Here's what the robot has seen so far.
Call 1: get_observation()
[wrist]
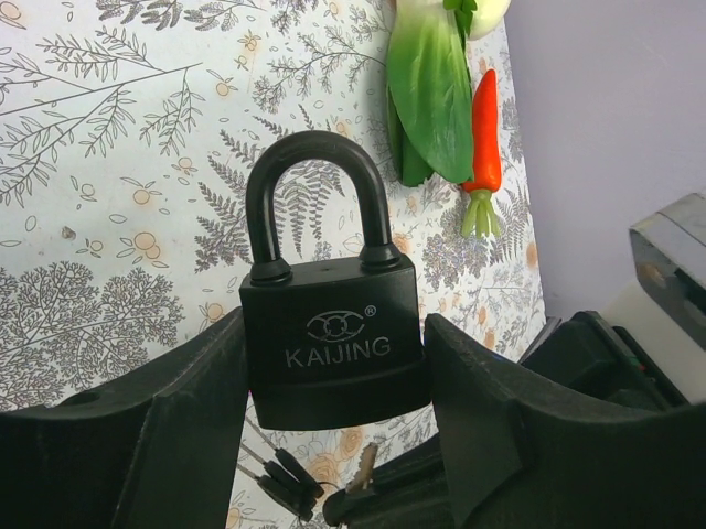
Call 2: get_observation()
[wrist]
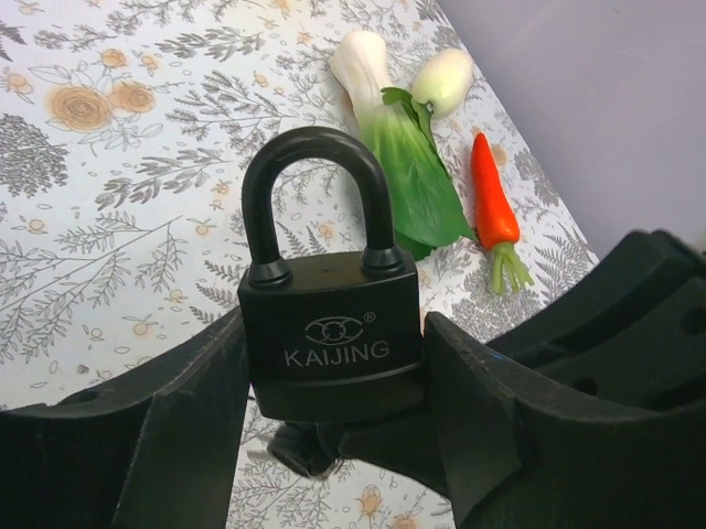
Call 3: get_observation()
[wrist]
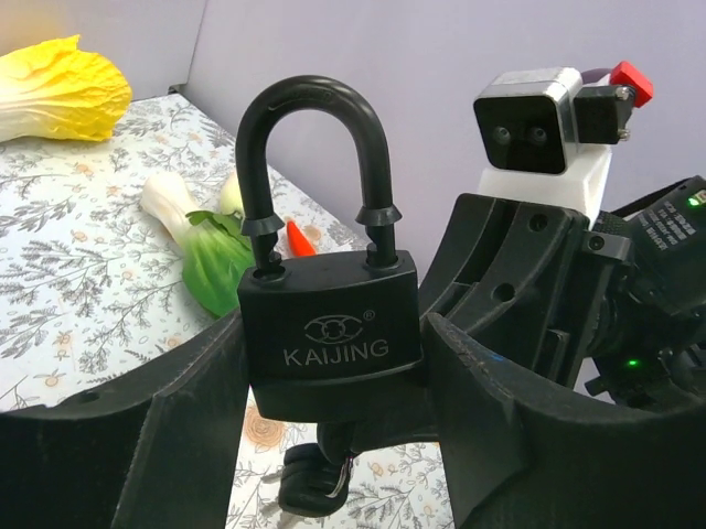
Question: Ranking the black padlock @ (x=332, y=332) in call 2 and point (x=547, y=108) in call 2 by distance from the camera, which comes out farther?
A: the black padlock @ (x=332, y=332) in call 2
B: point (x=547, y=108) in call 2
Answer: B

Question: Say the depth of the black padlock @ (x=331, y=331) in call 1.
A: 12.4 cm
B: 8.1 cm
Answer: A

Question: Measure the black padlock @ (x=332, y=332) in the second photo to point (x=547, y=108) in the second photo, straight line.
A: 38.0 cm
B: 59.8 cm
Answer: B

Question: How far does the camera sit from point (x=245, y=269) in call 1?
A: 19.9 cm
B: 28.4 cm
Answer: B

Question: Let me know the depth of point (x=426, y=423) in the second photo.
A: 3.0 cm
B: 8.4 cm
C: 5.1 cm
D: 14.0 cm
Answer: D

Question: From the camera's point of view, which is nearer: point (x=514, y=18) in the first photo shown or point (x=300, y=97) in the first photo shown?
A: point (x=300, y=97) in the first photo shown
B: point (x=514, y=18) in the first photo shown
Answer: A

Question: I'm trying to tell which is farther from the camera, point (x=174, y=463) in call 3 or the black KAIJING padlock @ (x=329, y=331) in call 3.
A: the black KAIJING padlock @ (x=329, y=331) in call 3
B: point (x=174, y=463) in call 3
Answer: A

